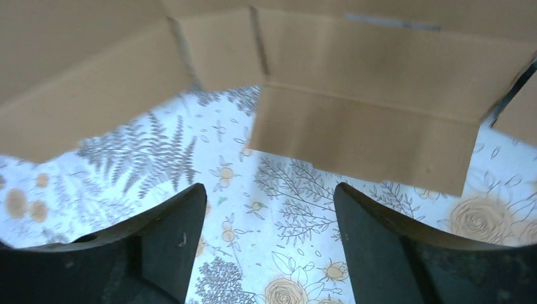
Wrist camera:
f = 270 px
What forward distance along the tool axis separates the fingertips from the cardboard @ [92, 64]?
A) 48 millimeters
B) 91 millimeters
B
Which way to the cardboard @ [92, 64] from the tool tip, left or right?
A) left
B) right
A
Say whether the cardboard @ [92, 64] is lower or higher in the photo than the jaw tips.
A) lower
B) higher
B
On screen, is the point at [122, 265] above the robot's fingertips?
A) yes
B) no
B
